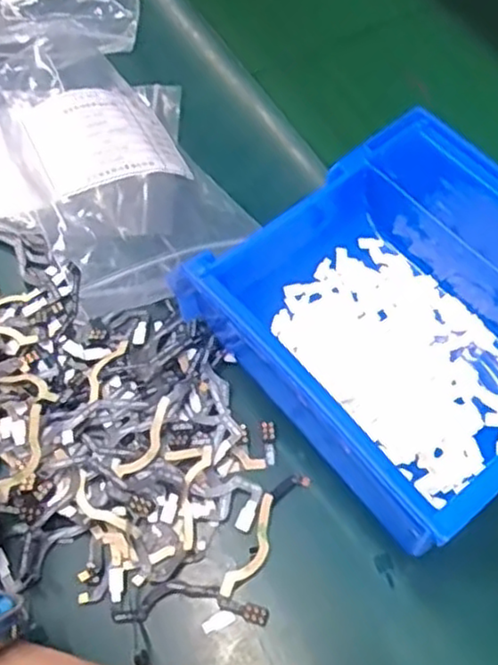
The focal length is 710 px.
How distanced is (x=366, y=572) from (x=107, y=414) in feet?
0.37

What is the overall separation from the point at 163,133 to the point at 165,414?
13.8 cm

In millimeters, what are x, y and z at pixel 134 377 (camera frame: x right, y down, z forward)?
(-46, 18, 286)

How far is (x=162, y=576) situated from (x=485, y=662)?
0.364 feet

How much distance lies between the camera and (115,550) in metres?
0.26

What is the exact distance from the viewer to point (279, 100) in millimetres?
458

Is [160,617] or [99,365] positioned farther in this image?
[99,365]

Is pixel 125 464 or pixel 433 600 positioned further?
pixel 125 464

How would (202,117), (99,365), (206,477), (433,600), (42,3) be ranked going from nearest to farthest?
(433,600) → (206,477) → (99,365) → (202,117) → (42,3)

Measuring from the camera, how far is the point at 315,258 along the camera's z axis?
0.982ft

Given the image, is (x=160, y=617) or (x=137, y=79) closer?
(x=160, y=617)

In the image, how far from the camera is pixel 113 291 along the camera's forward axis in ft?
0.92

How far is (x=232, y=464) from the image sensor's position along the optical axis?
0.27 metres

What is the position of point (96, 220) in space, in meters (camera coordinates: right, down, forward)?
(-0.070, -0.052, 0.328)

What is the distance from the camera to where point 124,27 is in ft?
1.34

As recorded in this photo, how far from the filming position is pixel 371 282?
0.985 feet

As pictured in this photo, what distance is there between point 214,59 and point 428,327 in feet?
0.66

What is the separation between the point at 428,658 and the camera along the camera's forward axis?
9.05 inches

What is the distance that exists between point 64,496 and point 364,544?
0.360ft

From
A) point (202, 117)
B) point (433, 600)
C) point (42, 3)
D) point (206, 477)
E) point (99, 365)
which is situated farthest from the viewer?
point (42, 3)

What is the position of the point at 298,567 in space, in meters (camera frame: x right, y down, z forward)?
(0.018, 0.082, 0.249)

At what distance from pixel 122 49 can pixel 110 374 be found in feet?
0.69

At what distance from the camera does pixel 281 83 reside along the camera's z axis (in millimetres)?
447
